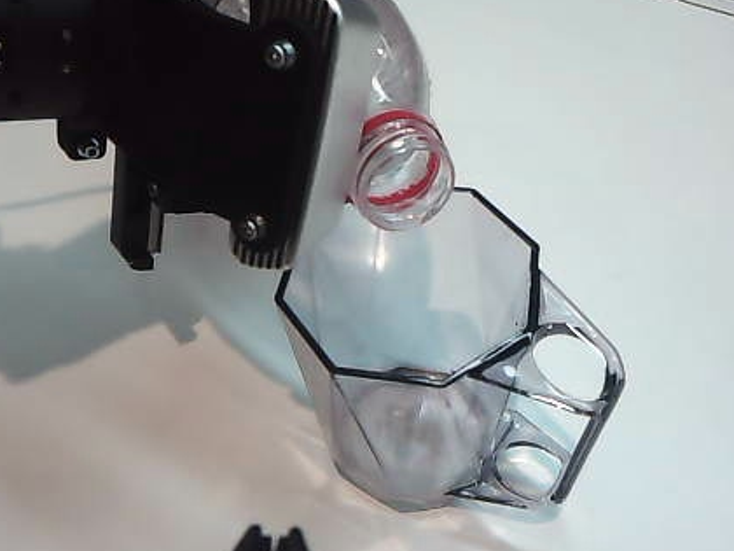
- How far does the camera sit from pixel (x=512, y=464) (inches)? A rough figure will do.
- 12 inches
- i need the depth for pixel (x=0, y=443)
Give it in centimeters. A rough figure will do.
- 33 centimeters
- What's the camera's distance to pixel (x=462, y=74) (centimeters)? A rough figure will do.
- 46 centimeters
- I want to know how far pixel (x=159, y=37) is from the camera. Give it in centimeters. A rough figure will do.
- 20 centimeters
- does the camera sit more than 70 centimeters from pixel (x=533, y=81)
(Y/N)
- N
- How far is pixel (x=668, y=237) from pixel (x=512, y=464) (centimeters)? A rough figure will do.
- 15 centimeters
